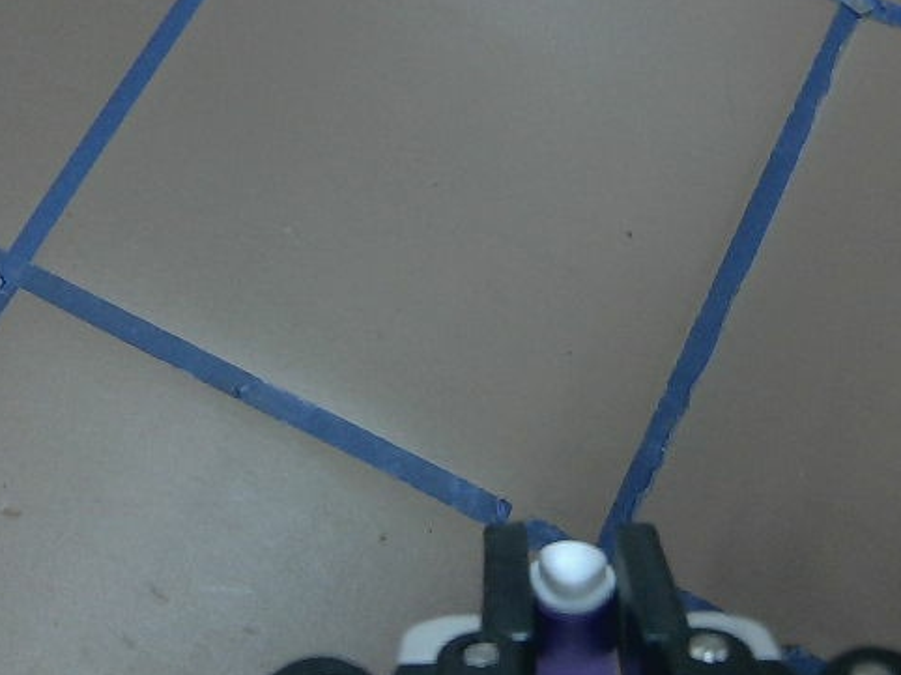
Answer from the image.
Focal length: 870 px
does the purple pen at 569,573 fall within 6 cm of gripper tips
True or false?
true
